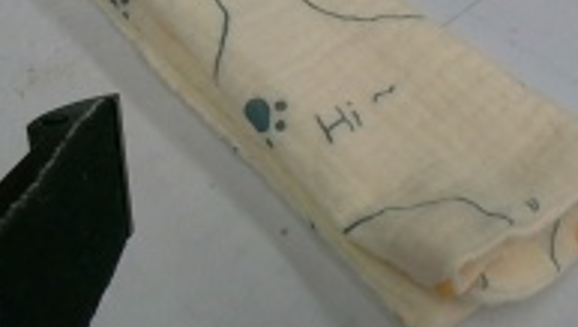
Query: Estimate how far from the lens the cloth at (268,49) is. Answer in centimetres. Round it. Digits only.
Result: 19
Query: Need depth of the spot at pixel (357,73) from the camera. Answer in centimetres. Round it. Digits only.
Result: 19
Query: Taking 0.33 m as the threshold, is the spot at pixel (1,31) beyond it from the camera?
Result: Nope.
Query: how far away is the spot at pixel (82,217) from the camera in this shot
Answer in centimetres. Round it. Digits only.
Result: 9
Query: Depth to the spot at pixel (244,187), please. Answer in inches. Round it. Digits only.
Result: 8
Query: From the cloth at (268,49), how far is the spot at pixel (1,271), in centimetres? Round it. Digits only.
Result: 13
